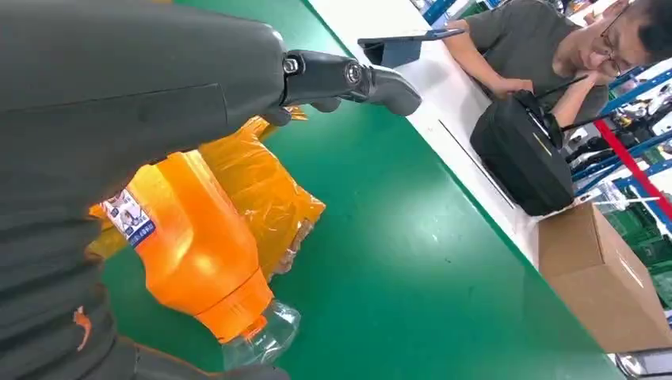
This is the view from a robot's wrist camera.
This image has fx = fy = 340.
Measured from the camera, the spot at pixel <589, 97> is 93.9 cm away.
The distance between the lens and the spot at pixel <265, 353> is 23.9 cm.
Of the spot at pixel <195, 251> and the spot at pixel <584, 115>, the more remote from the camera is the spot at pixel <584, 115>.
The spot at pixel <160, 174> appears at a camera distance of 21.8 cm.
